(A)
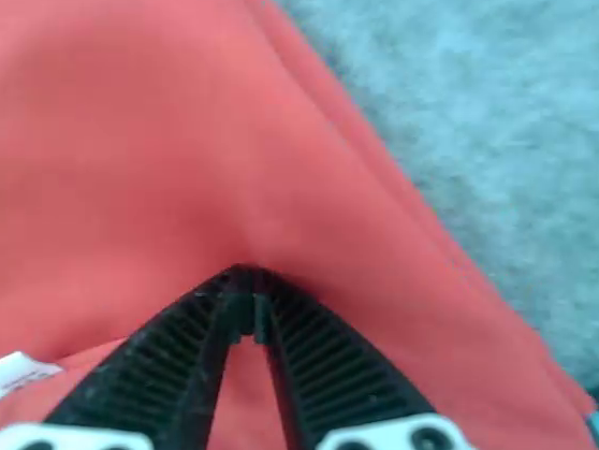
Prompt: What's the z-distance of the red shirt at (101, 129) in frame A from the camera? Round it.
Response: About 11 centimetres from the camera.

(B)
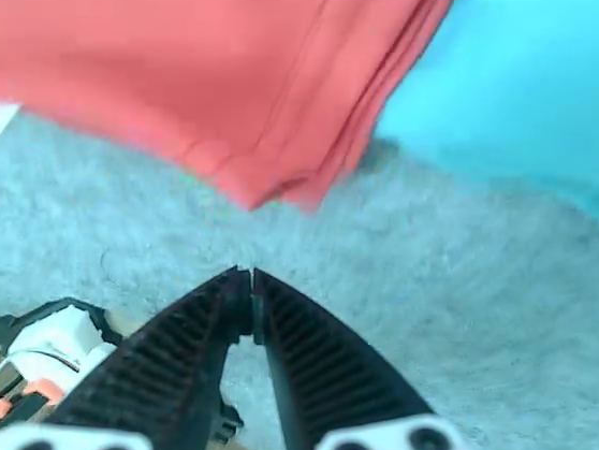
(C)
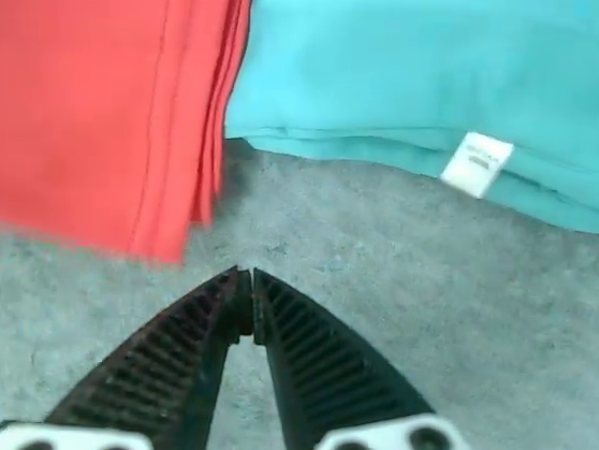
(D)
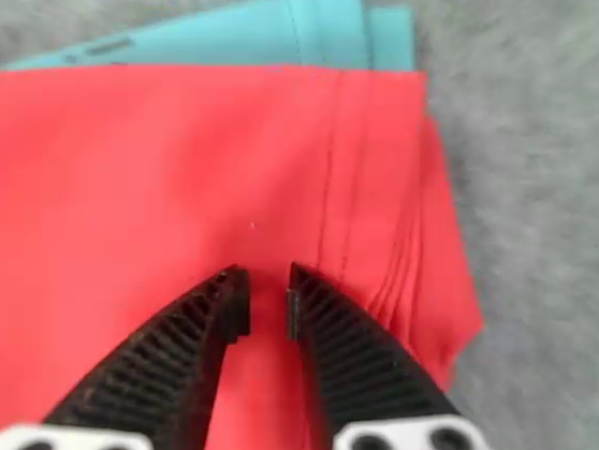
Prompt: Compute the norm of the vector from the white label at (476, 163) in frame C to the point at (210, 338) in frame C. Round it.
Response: The distance is about 10 centimetres.

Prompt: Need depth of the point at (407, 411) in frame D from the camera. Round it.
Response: The camera is 9 centimetres from the point at (407, 411) in frame D.

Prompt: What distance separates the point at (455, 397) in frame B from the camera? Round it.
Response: Close to 22 centimetres.

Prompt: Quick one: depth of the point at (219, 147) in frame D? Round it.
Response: It's about 13 centimetres away.

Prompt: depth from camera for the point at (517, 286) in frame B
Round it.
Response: Looks like 17 centimetres.

